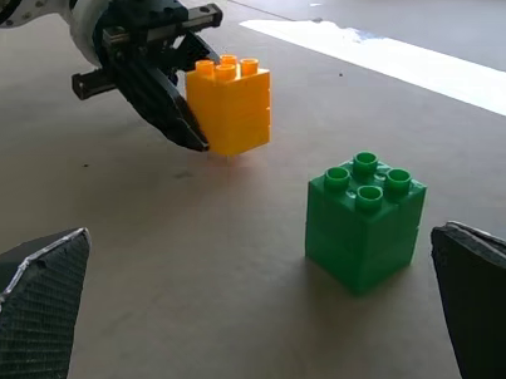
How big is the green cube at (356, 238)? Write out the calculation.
Real span ≈ 5.1 cm
Opposite edges: (347, 286), (374, 154)
Span in the image = √((374 − 347)² + (286 − 154)²) = 135 px
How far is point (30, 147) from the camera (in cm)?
29.1
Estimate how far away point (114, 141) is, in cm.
29.0
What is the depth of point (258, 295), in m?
0.190
